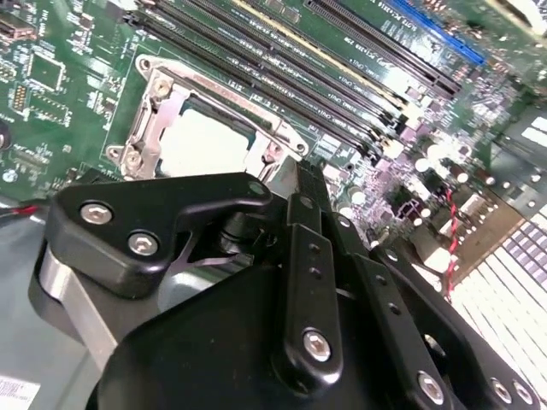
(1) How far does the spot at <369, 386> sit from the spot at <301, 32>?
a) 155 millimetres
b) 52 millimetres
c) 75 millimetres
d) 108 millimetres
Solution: a
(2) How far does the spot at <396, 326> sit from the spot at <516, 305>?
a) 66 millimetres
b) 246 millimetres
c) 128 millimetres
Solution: c
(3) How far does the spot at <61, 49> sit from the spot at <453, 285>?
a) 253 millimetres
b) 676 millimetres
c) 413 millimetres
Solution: a
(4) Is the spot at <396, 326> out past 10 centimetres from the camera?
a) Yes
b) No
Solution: b
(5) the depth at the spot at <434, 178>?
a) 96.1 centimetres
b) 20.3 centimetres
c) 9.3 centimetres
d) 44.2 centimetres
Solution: b
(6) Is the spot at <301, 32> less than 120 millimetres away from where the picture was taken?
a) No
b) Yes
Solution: a
